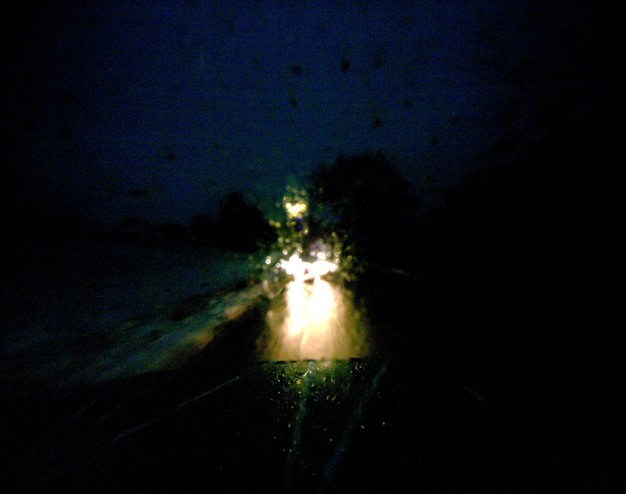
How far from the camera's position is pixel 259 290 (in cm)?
870

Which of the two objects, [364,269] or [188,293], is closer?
[188,293]

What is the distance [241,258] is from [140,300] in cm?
2581

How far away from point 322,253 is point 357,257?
80.5ft

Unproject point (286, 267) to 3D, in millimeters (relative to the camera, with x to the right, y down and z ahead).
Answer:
(-2417, 1546, 18995)

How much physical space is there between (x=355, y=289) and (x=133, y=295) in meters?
8.38

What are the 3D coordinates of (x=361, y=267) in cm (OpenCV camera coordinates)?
(415, 159, 1923)

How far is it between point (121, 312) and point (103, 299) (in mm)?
1970

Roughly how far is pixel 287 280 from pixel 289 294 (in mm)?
3611

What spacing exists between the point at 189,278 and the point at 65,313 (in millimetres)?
7063

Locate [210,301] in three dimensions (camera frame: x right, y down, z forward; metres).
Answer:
(-3.60, 1.79, 7.62)

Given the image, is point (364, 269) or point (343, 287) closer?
point (343, 287)

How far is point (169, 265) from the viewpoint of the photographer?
18421mm

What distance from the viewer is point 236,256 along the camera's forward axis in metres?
35.5

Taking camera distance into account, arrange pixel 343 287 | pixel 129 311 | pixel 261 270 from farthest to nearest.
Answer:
pixel 261 270 > pixel 343 287 > pixel 129 311

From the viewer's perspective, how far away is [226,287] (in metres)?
10.6

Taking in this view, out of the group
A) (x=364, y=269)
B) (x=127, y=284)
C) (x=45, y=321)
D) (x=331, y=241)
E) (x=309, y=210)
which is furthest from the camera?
(x=331, y=241)

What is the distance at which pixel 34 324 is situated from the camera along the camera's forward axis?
502 centimetres

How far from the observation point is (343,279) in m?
11.3

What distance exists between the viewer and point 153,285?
1015cm

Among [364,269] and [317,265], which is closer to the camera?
[317,265]

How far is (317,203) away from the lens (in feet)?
118

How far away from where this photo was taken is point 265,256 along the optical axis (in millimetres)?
43264
